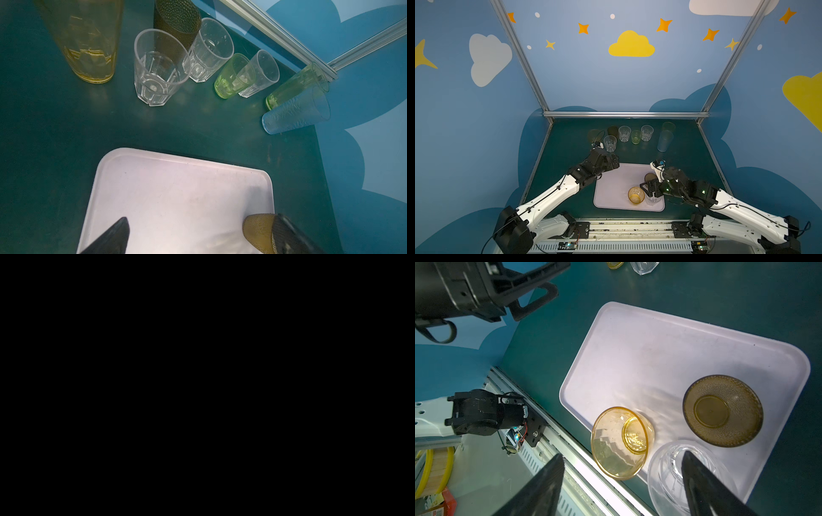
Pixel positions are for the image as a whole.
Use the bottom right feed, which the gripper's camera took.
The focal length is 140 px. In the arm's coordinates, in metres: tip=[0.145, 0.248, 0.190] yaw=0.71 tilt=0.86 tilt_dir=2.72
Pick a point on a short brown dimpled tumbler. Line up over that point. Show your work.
Short brown dimpled tumbler: at (723, 411)
Going straight down, the gripper lands at: (650, 443)
Offset right in the picture ≈ 0.094 m
Offset up in the picture ≈ 0.038 m
Picture right, in the arm's axes = (cos(yaw), sin(yaw)) = (cos(0.71), sin(0.71)) = (0.758, 0.652)
Picture up, in the arm's axes = (-sin(yaw), cos(yaw)) = (-0.652, 0.758)
Move = offset right × picture right + offset up × picture up = 0.094 × (0.758, 0.652) + 0.038 × (-0.652, 0.758) = (0.046, 0.090) m
New position = tip + move = (0.145, 0.248) + (0.046, 0.090) = (0.191, 0.338) m
Distance to move = √(0.046² + 0.090²) = 0.101 m
Already lined up (within 0.02 m)? 0.101 ≥ 0.02, so no
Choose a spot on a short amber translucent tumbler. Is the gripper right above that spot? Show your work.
Short amber translucent tumbler: at (622, 442)
Going straight down, the gripper lands at: (650, 443)
Offset right in the picture ≈ -0.072 m
Offset up in the picture ≈ -0.009 m
Picture right, in the arm's axes = (cos(yaw), sin(yaw)) = (cos(0.71), sin(0.71)) = (0.758, 0.652)
Picture up, in the arm's axes = (-sin(yaw), cos(yaw)) = (-0.652, 0.758)
Move = offset right × picture right + offset up × picture up = -0.072 × (0.758, 0.652) + (-0.009) × (-0.652, 0.758) = (-0.049, -0.054) m
New position = tip + move = (0.145, 0.248) + (-0.049, -0.054) = (0.096, 0.194) m
Distance to move = √((-0.049)² + (-0.054)²) = 0.073 m
Lined up (within 0.02 m)? 0.073 ≥ 0.02, so no
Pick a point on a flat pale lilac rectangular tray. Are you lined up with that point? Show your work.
Flat pale lilac rectangular tray: at (635, 361)
Going straight down, the gripper lands at: (650, 443)
Offset right in the picture ≈ -0.045 m
Offset up in the picture ≈ 0.142 m
Picture right, in the arm's axes = (cos(yaw), sin(yaw)) = (cos(0.71), sin(0.71)) = (0.758, 0.652)
Picture up, in the arm's axes = (-sin(yaw), cos(yaw)) = (-0.652, 0.758)
Move = offset right × picture right + offset up × picture up = -0.045 × (0.758, 0.652) + 0.142 × (-0.652, 0.758) = (-0.127, 0.078) m
New position = tip + move = (0.145, 0.248) + (-0.127, 0.078) = (0.018, 0.326) m
Distance to move = √((-0.127)² + 0.078²) = 0.149 m
Lined up (within 0.02 m)? 0.149 ≥ 0.02, so no
